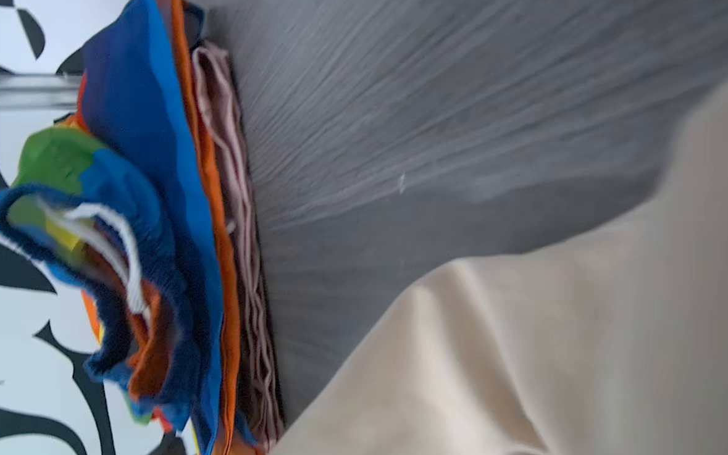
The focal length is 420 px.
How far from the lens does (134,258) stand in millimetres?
252

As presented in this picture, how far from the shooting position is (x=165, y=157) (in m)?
0.28

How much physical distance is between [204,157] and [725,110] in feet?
0.89

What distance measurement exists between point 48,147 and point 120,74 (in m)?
0.07

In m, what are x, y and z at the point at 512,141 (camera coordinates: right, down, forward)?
(0.036, -0.019, 0.097)

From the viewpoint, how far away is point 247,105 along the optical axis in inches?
10.17

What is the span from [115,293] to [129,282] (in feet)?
0.09

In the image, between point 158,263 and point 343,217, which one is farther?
point 158,263

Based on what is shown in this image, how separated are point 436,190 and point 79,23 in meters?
0.47

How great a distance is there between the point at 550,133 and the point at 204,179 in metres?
0.24

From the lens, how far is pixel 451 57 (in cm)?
10.9

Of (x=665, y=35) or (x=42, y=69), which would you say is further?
(x=42, y=69)

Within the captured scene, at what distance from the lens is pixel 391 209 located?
0.15m

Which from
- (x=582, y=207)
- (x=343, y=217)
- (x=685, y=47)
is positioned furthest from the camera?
(x=343, y=217)

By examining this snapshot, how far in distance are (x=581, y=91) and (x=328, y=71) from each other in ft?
0.36

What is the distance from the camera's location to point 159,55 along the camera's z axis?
0.885 ft

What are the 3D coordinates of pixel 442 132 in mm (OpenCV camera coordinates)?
(23, -26, 118)

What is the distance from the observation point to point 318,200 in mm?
197

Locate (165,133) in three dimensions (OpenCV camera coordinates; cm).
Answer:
(-12.8, -5.8, 28.0)

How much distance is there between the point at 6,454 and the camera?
50.9 cm

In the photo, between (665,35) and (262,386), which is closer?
(665,35)

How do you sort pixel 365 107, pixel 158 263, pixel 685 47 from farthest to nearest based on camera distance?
pixel 158 263
pixel 365 107
pixel 685 47

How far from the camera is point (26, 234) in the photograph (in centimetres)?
25.5
